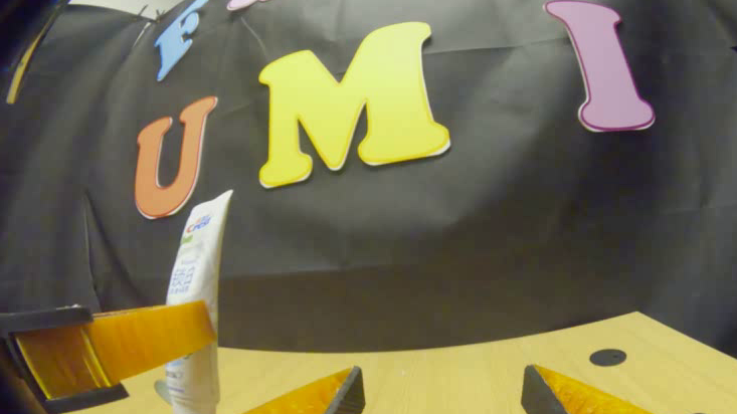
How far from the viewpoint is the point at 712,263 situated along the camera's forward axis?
310 millimetres

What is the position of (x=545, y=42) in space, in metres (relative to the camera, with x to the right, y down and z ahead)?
(0.285, -0.343, 0.438)

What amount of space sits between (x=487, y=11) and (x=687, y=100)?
0.432 metres

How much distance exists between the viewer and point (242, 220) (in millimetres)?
585

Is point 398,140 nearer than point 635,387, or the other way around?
point 635,387

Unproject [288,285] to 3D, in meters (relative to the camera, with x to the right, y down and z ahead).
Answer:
(-0.150, 0.155, 0.553)

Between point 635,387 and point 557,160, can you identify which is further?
point 557,160

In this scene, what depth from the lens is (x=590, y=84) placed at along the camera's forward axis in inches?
15.60

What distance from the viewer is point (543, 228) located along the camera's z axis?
0.436 m

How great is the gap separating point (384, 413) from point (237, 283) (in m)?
0.390

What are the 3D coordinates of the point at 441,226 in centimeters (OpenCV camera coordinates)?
(11.2, 3.4, 48.3)

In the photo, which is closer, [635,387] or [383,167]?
[635,387]

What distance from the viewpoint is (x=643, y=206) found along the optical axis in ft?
1.232

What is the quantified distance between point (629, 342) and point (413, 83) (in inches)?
23.13

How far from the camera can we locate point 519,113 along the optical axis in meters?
0.450

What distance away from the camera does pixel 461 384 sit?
34.1 cm

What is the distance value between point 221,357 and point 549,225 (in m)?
0.662

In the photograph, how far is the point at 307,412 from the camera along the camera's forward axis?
0.325ft

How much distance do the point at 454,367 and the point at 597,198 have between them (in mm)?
366

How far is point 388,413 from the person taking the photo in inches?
12.02

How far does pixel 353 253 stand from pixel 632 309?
19.75 inches
